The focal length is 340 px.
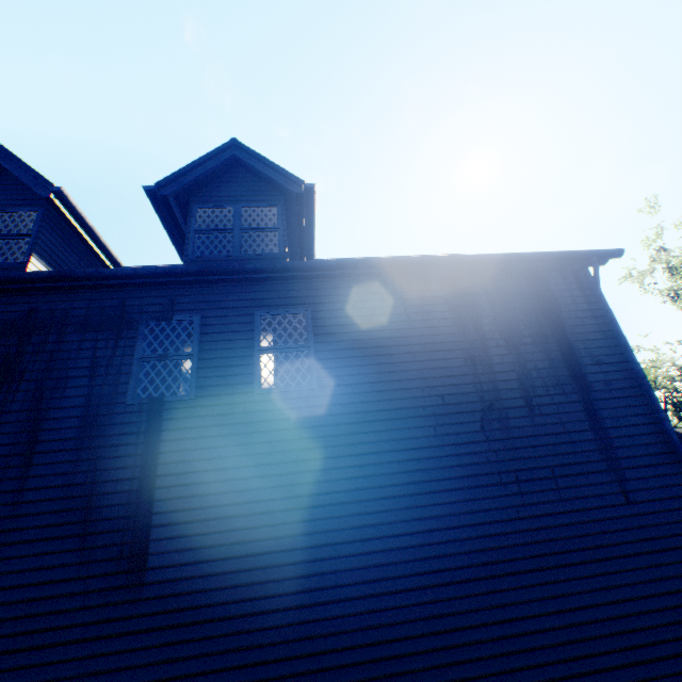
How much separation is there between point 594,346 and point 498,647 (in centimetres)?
529

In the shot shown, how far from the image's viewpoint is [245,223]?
949 cm

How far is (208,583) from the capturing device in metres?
4.54

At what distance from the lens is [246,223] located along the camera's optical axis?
9.53 m

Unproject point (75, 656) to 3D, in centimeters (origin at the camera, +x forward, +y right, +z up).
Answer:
(412, -322, -382)

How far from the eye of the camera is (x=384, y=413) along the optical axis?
5719 millimetres

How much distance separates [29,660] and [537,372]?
8328 mm

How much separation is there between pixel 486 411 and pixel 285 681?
4.66 m

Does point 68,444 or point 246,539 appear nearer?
point 246,539

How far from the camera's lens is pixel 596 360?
21.3ft

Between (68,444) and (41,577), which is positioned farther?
(68,444)

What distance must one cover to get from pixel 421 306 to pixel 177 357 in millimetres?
4586

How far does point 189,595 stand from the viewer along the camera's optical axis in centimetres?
447

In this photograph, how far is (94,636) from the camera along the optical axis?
4.22m

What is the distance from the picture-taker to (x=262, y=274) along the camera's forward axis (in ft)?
21.5

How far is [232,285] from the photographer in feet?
21.6

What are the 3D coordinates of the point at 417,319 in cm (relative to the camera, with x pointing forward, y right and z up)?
(658, 147, 42)

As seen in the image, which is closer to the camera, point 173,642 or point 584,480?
point 173,642

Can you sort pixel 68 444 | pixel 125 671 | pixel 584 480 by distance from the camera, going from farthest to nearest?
pixel 584 480, pixel 68 444, pixel 125 671

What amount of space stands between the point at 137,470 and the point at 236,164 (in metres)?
6.95

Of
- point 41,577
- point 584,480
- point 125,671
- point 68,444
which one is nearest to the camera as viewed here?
point 125,671

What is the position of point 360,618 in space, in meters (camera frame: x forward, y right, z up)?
(4.50, 0.26, -3.66)

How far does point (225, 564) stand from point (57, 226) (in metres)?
7.84
